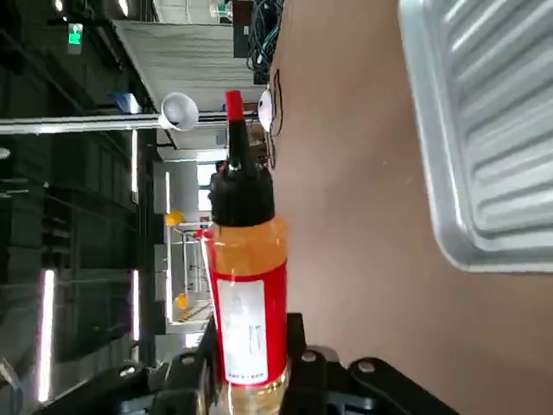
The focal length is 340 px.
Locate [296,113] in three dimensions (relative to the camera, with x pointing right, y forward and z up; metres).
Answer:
(0.038, 0.670, 0.191)

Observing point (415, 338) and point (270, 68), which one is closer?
point (415, 338)

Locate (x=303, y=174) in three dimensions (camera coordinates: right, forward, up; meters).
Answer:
(0.049, 0.636, 0.066)

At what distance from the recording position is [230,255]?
106 millimetres

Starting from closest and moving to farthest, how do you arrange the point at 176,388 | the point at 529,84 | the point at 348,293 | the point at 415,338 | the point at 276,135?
the point at 176,388 < the point at 529,84 < the point at 415,338 < the point at 348,293 < the point at 276,135

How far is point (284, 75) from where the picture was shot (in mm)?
786

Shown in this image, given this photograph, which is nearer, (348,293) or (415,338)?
(415,338)

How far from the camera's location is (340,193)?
0.42 m

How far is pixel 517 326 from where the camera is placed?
0.16m

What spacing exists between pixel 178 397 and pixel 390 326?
0.25 m

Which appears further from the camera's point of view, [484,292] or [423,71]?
[423,71]

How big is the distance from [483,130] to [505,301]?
8.7 centimetres

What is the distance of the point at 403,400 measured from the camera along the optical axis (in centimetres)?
8.6

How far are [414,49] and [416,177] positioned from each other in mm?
85

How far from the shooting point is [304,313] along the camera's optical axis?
28.14 inches

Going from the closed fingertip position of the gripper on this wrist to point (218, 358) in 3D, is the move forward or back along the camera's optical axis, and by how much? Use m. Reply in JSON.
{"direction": "back", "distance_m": 0.028}

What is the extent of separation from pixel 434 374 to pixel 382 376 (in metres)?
0.17

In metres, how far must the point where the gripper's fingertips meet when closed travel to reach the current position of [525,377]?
0.13

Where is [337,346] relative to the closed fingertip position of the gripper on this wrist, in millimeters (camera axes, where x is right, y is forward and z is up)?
(93, 315, -139)

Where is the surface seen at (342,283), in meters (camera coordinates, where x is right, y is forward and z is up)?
(0.084, 0.431, -0.095)

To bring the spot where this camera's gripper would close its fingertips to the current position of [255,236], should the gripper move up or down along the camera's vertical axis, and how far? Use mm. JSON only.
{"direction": "up", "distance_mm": 46}

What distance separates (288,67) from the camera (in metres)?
0.74

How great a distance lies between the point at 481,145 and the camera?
17.2 centimetres

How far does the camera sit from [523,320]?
0.16 metres

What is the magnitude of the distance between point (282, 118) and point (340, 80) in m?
0.46

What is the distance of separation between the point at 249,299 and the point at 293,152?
0.65 metres

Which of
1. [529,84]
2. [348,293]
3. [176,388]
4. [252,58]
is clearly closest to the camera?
[176,388]
